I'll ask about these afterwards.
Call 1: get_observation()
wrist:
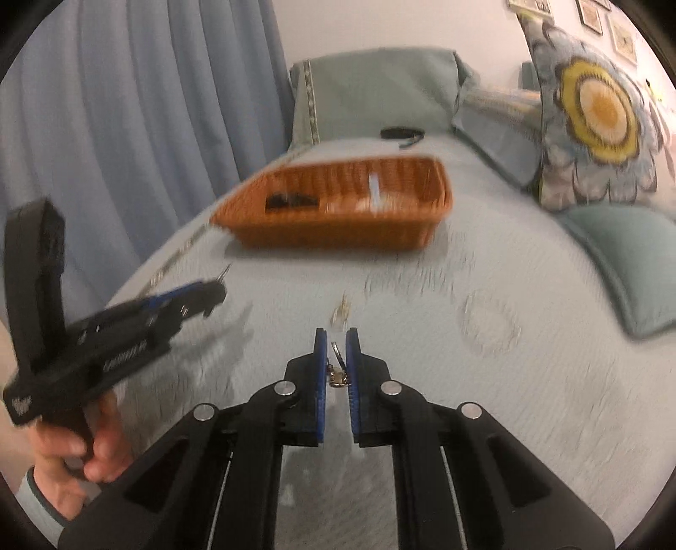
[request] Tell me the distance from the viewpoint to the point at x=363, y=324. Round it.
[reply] I'd estimate 0.21 m.
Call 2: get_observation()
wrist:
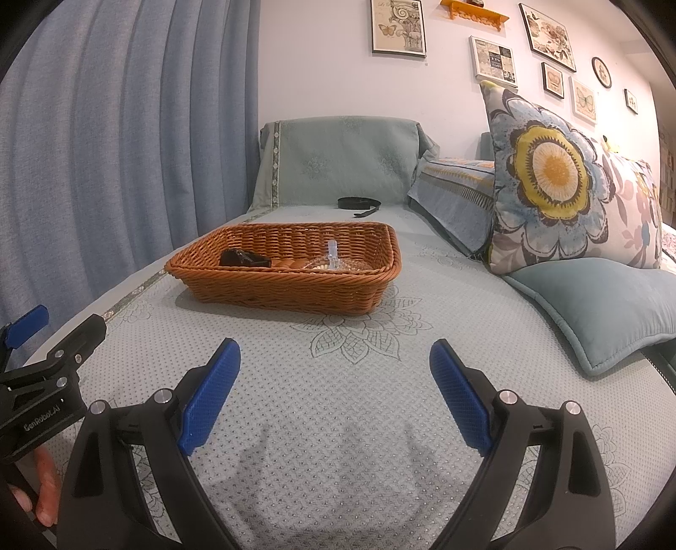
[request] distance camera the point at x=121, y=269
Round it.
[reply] 0.49 m, roughly.
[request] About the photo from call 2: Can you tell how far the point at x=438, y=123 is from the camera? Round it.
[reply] Approximately 1.16 m.
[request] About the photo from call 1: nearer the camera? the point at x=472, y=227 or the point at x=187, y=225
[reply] The point at x=472, y=227.
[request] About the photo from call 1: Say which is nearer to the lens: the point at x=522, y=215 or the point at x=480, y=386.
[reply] The point at x=480, y=386 is closer.
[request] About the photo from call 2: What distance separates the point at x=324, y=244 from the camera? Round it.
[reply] 0.41 m.
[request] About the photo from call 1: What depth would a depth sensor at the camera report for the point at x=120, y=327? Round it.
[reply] Roughly 0.10 m from the viewpoint.
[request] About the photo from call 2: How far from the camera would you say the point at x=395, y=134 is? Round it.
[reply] 1.08 m from the camera.
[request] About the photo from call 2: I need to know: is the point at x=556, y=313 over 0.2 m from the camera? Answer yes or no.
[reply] Yes
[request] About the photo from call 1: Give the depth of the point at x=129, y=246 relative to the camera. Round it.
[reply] The point at x=129, y=246 sits about 0.46 m away.
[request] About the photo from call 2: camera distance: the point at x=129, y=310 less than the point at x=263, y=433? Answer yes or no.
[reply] No
